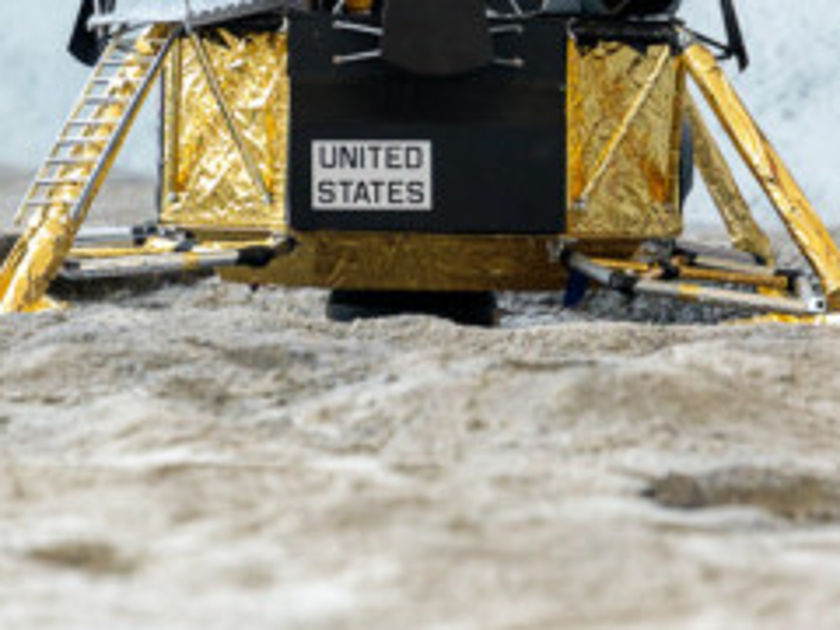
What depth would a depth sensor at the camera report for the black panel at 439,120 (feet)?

6.0 ft.

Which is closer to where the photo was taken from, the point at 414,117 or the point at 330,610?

The point at 330,610.

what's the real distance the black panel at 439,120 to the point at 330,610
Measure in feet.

2.2 ft.

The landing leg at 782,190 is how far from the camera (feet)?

6.1 ft.

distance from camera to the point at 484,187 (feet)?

6.0 ft.

